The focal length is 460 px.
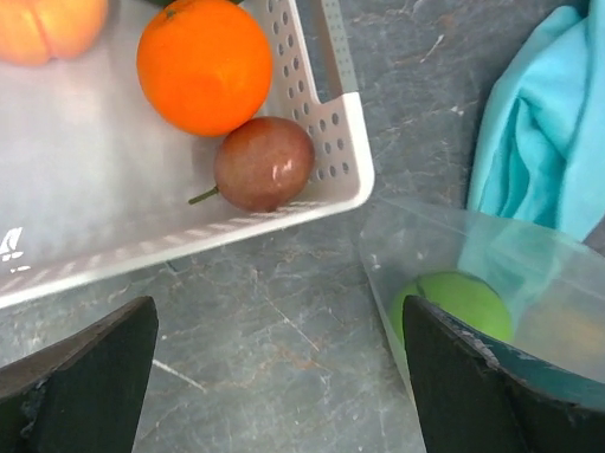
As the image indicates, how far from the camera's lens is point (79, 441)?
3.49 inches

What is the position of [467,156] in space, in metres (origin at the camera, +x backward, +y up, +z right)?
(-0.406, 0.060, 0.142)

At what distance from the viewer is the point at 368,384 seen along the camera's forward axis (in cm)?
36.8

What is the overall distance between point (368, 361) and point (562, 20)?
34.8 centimetres

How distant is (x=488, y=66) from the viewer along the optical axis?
41.5 centimetres

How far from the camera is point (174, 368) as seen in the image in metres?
0.311

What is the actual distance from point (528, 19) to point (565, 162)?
0.137m

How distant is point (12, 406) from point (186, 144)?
0.261 m

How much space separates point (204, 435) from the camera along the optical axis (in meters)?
0.318

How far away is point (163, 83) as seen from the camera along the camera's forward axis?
9.91 inches

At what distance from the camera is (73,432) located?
8.6 cm

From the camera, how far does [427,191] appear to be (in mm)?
391

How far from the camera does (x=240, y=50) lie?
9.95 inches

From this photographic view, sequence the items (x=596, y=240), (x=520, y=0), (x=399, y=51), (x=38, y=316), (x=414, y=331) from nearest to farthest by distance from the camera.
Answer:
(x=414, y=331) → (x=38, y=316) → (x=399, y=51) → (x=520, y=0) → (x=596, y=240)

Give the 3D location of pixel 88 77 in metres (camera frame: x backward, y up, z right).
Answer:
(-0.289, 0.094, -0.135)

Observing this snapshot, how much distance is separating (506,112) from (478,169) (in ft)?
0.159

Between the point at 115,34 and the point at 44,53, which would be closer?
the point at 44,53

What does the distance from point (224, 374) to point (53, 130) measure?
0.197 m

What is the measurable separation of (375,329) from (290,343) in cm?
7.3

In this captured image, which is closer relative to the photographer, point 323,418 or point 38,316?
point 38,316

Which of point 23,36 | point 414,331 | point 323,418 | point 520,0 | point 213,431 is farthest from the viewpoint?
point 520,0

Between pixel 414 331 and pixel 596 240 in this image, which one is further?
pixel 596 240

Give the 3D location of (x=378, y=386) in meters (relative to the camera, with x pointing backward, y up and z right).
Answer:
(-0.372, -0.130, 0.061)
